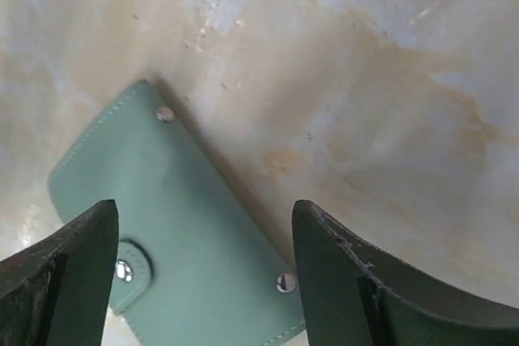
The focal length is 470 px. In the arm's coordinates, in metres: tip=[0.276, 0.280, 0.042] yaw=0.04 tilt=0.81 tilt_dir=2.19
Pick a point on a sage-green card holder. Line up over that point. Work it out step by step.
Sage-green card holder: at (208, 311)
Spot straight below the gripper: (238, 190)
Offset right in the image ≈ -0.006 m
Offset up in the image ≈ -0.045 m
Image right, in the arm's axes = (cos(yaw), sin(yaw)) = (cos(0.04), sin(0.04)) = (0.999, 0.040)
Image up, in the arm's axes = (-sin(yaw), cos(yaw)) = (-0.040, 0.999)
Move = offset right × image right + offset up × image up = -0.006 × (0.999, 0.040) + (-0.045) × (-0.040, 0.999) = (-0.004, -0.045) m
Target = tip + move = (0.276, 0.280) + (-0.004, -0.045) = (0.272, 0.235) m
Distance to move = √((-0.004)² + (-0.045)²) = 0.045 m
Lined up before moving (within 0.02 m)? 0.045 ≥ 0.02, so no
